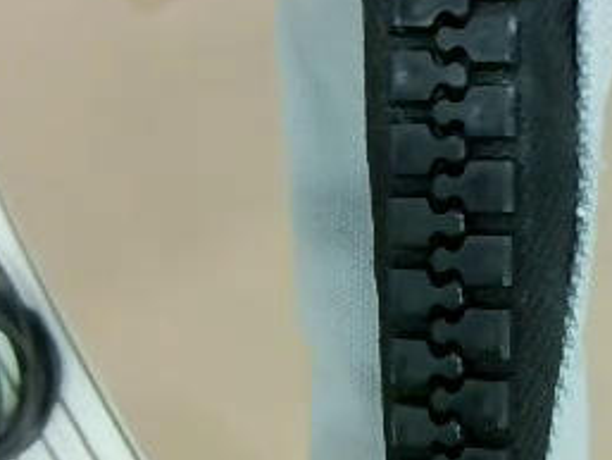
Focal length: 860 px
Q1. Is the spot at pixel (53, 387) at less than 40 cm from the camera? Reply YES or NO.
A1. NO.

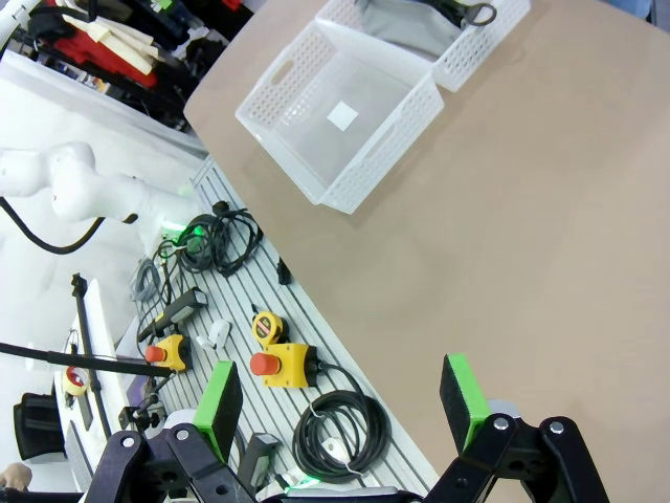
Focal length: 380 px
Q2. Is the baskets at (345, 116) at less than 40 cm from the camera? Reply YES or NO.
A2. NO.

